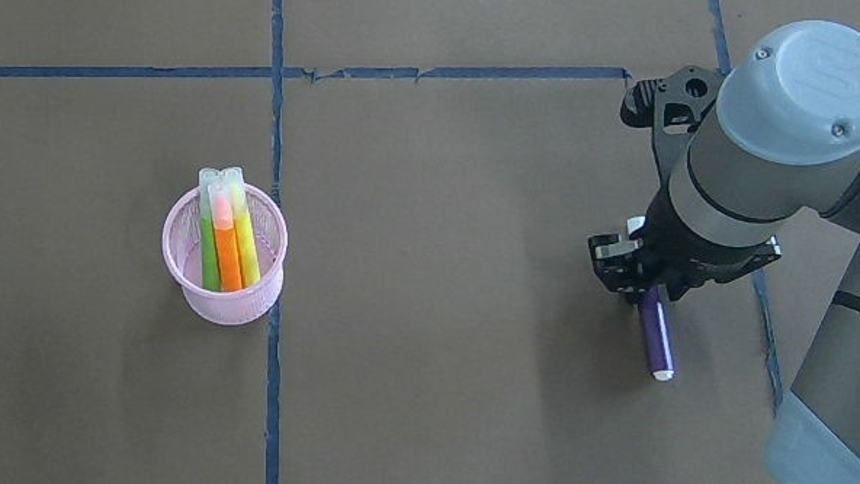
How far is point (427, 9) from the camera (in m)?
0.926
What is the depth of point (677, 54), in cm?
90.6
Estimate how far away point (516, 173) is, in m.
0.863
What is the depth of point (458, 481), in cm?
78.0
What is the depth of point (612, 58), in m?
0.903
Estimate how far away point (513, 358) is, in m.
0.809
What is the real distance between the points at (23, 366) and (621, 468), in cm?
47.2
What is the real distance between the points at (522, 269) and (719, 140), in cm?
28.9
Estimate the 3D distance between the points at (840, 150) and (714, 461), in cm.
35.3
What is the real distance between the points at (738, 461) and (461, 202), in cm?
29.3
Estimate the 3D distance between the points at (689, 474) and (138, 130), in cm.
52.4
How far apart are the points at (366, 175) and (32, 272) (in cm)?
28.8
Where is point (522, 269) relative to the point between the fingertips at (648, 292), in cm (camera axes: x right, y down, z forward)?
-10.0, -1.8, 1.4
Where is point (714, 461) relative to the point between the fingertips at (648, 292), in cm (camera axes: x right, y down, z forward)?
3.8, 12.7, -3.7
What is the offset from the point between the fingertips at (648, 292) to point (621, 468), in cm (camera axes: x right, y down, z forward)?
-3.5, 13.1, -4.1
